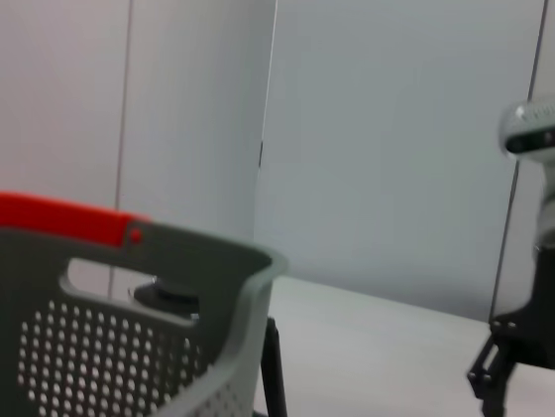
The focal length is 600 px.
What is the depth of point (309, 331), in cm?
74.9
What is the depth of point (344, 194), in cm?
93.5
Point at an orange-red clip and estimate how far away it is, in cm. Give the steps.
Location: (69, 219)
Opposite edges: (62, 235), (68, 201)
Size in pixels = √((68 − 62)² + (235 − 201)²) = 35 px
Real size ≈ 2.4 cm
Distance = focal length × real size / size in pixels = 600 × 2.4 / 35 = 41.1 cm
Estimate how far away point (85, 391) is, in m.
0.42
